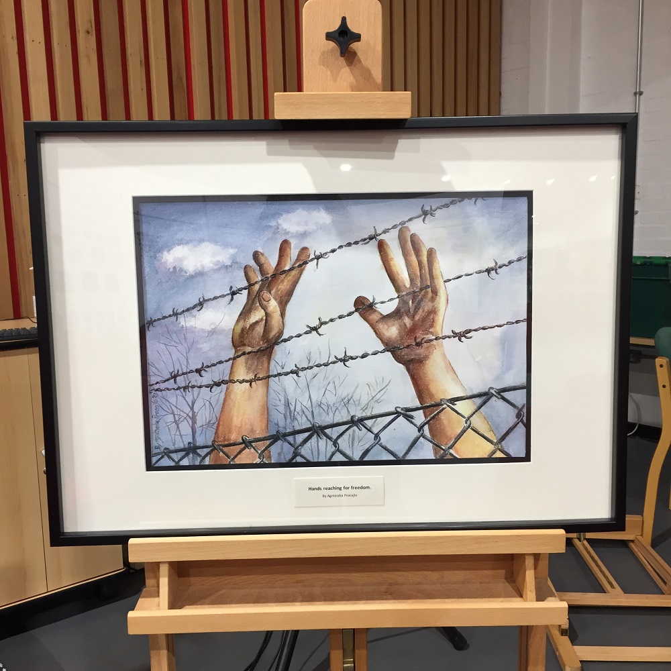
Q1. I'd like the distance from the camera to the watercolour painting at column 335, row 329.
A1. 42.2 in

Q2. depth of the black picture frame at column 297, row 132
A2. 40.7 in

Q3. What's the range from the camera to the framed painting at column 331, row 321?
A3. 42.2 in

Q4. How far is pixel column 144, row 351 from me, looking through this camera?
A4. 41.9 in

